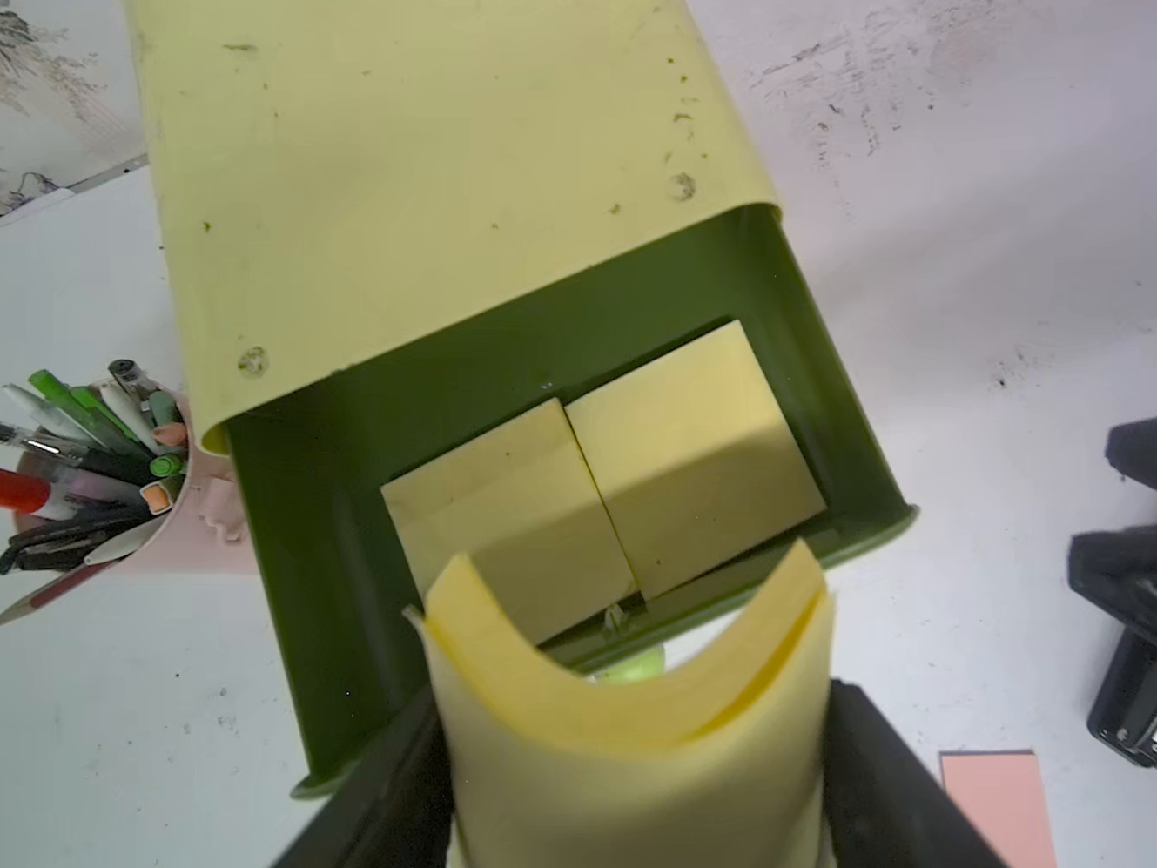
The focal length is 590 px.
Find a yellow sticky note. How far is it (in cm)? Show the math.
Pixel: (686, 441)
Opposite edges: (647, 365), (736, 554)
Size in the image = √((736 − 647)² + (554 − 365)²) = 209 px
Physical size ≈ 7.5 cm
Distance = focal length × physical size / size in the image = 590 × 7.5 / 209 = 21.2 cm
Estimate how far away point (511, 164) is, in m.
0.183
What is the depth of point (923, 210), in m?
0.416
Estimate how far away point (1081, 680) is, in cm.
33.2
